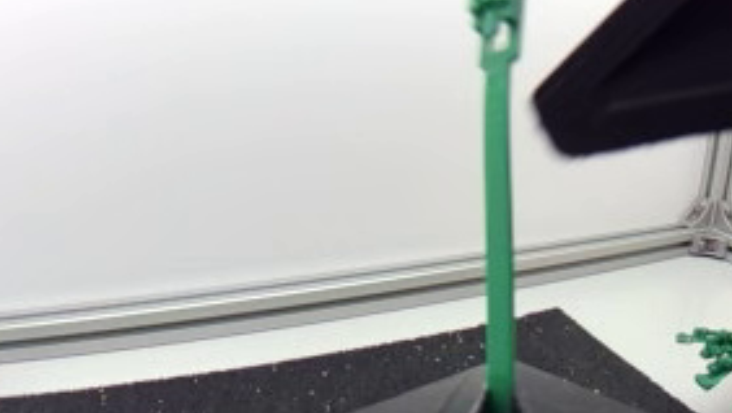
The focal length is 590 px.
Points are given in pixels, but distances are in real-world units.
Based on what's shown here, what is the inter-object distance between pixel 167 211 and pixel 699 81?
573 mm

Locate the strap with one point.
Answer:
[494, 292]

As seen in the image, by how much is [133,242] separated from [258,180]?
14.7cm

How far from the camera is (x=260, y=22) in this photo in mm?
555

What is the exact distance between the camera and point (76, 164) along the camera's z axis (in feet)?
1.76

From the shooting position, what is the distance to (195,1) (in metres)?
0.53

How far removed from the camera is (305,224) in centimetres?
63.3

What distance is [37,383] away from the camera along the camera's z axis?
0.48 meters

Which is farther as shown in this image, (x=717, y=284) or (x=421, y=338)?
(x=717, y=284)

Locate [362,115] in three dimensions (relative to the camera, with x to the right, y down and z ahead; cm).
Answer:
(-0.6, -9.5, 61.7)

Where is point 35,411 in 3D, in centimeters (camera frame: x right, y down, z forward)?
(-29.0, 16.5, 42.3)

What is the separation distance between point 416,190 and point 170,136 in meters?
0.28

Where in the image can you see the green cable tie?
[499,162]

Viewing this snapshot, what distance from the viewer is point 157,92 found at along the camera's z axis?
1.787 feet

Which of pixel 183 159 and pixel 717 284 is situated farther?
pixel 717 284

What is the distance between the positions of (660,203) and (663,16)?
822 mm

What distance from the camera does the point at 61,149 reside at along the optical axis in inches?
20.79

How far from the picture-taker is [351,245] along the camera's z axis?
0.66 meters
